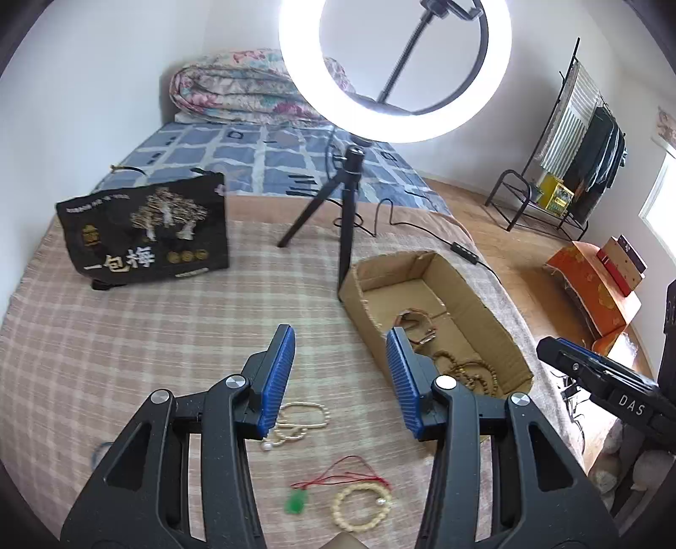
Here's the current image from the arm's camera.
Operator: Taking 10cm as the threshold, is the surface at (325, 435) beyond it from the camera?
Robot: Yes
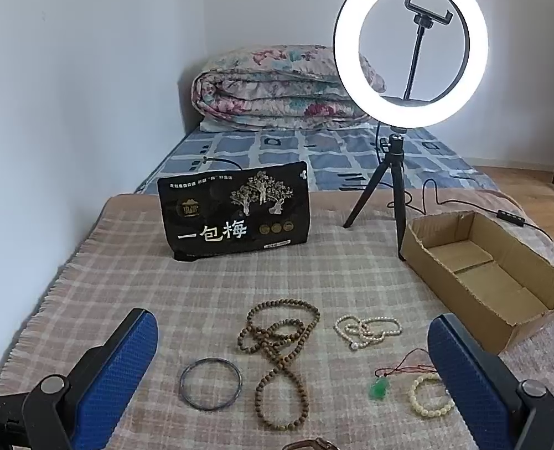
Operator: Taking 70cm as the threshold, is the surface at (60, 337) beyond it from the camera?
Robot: No
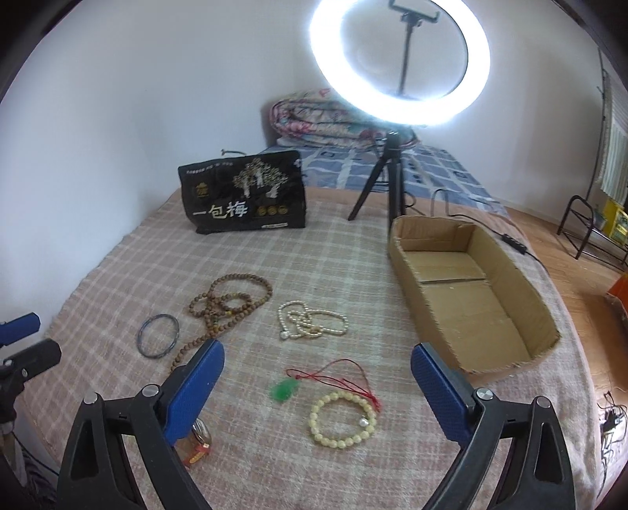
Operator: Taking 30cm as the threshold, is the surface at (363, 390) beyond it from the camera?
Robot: No
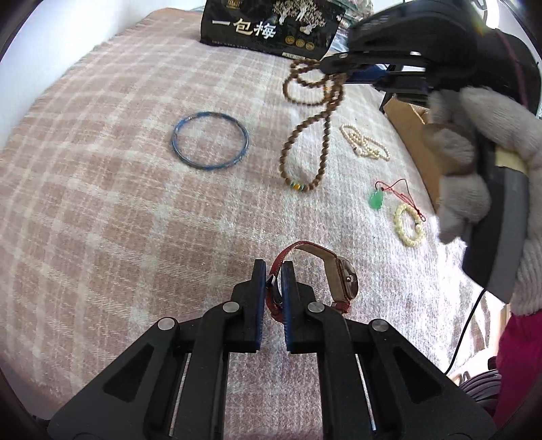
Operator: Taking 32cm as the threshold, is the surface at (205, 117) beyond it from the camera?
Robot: No
